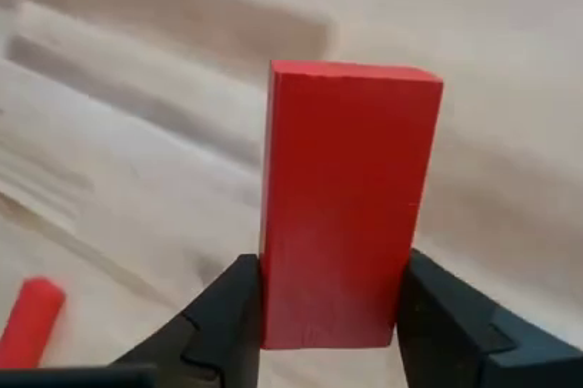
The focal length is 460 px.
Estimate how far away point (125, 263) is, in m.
0.29
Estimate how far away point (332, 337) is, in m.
0.10
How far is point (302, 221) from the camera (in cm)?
9.2
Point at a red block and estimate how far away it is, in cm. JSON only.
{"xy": [352, 111], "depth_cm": 8.5}
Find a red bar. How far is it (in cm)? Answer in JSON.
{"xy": [40, 297], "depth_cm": 29.5}
